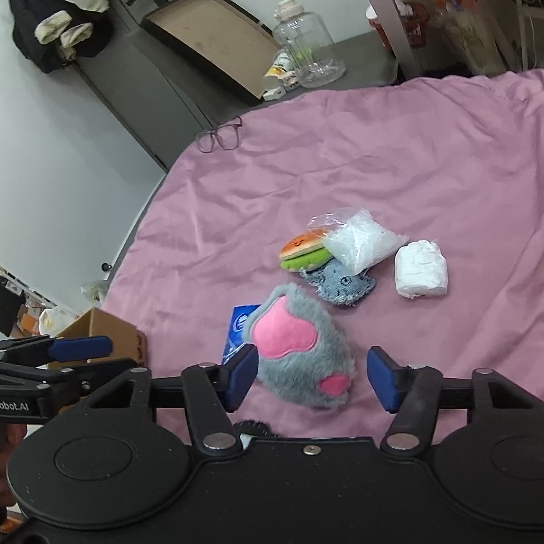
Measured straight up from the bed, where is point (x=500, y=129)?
about 0.00m
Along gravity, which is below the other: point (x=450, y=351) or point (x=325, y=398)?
point (x=450, y=351)
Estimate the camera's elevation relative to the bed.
about 0.26m
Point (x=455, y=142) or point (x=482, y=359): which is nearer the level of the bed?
point (x=455, y=142)
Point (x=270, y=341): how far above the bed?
about 0.08m
